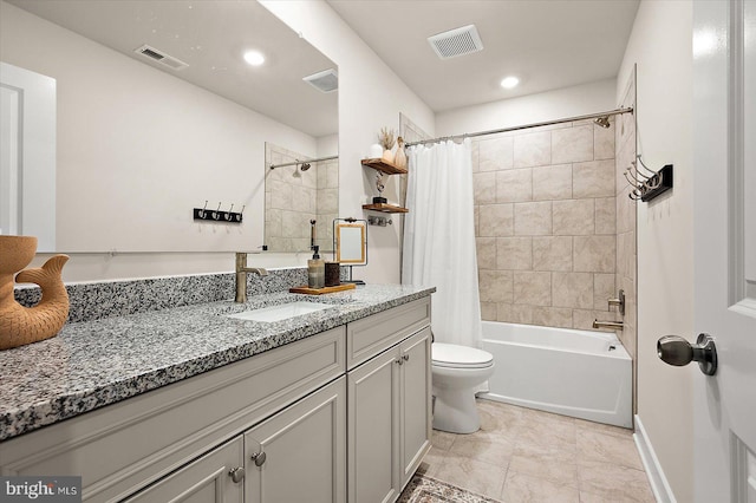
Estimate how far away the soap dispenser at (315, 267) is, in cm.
174.7
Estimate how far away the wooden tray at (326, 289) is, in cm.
169.7
